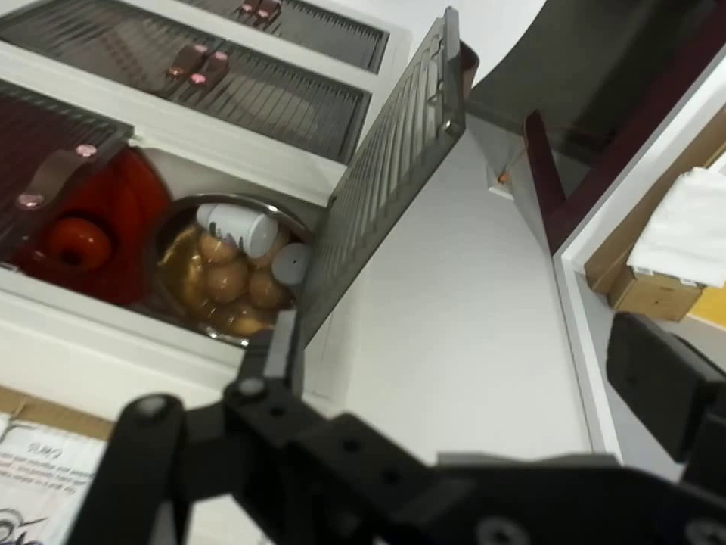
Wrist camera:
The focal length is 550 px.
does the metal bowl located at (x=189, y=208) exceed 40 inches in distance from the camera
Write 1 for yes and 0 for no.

0

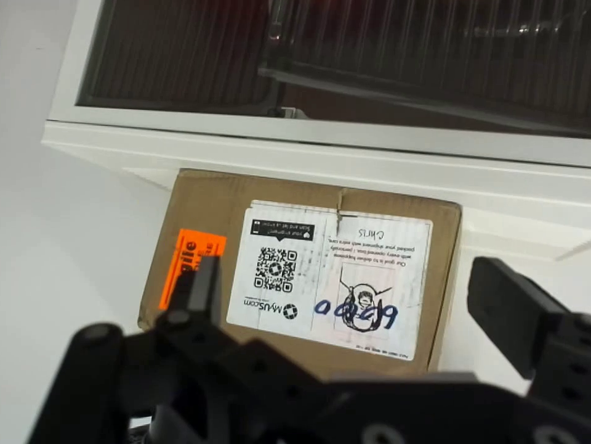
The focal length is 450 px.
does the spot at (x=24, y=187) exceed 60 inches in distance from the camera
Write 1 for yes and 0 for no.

0

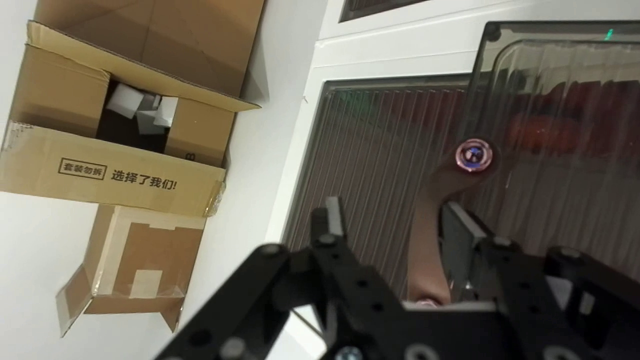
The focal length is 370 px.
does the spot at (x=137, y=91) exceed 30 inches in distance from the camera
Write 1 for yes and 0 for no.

1

